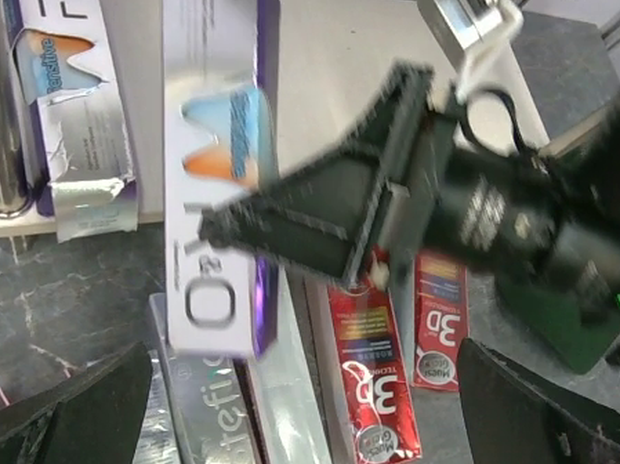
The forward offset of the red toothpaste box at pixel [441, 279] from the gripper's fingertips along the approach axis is 22 centimeters.
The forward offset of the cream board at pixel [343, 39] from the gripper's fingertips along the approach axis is 39 centimeters.
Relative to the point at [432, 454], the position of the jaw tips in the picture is higher.
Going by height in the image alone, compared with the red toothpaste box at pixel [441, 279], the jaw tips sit lower.
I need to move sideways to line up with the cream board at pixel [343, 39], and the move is 3 centimeters to the right.
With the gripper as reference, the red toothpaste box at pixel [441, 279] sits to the right.
